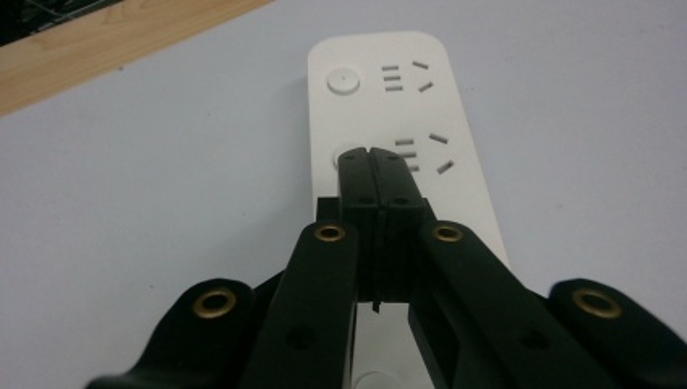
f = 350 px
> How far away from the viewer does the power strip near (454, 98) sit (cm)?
15.9 centimetres
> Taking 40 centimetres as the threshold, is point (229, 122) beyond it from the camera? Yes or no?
No
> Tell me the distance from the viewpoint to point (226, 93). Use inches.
8.1 inches
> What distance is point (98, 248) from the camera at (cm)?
16.3 centimetres
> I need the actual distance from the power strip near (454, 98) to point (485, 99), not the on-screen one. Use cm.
4.9 centimetres
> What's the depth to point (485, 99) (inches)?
7.8 inches
